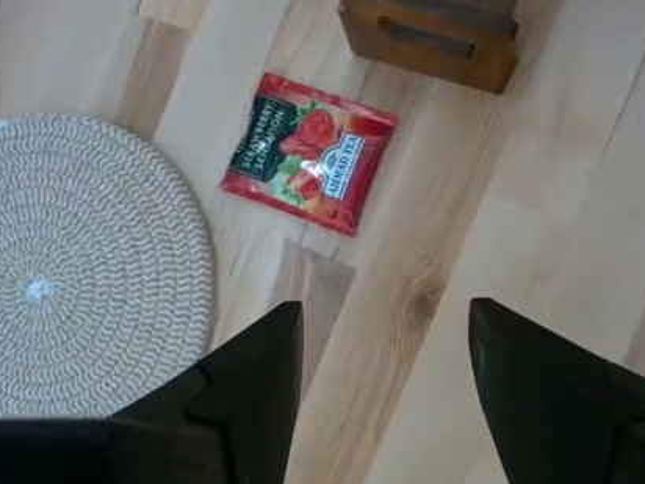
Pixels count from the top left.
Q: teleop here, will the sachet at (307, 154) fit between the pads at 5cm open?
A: No
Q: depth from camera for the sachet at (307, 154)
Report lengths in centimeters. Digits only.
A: 25.7
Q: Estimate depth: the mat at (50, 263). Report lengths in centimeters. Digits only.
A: 27.5
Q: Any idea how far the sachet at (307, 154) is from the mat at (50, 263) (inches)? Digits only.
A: 6.0
